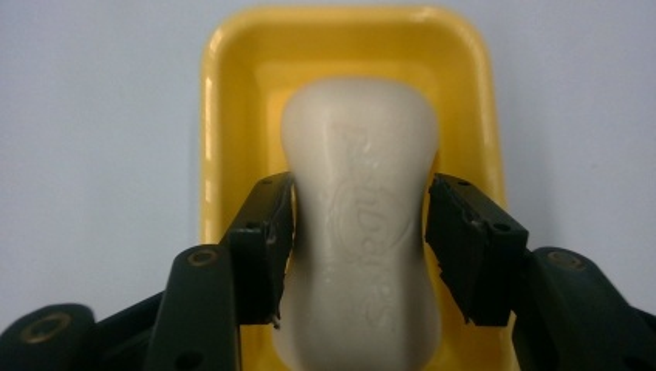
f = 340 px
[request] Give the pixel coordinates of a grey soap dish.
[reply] Not visible.
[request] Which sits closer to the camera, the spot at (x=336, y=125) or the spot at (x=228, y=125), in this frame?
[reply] The spot at (x=336, y=125).
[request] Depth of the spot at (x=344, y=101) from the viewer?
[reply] 3.3 inches.
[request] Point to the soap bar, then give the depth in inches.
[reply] (x=359, y=224), 3.1 inches
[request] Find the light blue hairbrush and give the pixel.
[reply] Light blue hairbrush not visible.
